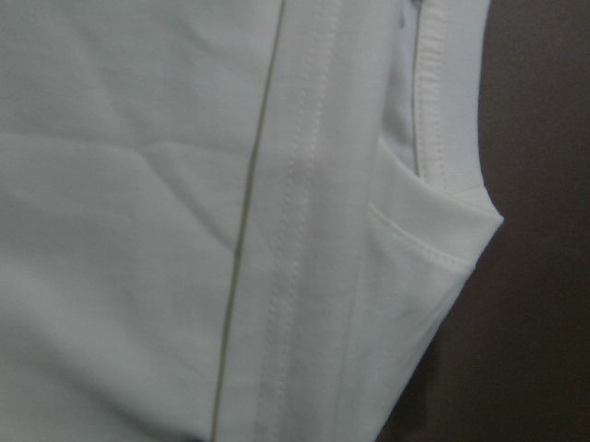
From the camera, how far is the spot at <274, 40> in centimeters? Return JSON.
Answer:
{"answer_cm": 15.0}
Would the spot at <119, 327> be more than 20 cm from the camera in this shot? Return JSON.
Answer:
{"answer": false}
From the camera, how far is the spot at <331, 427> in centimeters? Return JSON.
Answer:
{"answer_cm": 15.2}
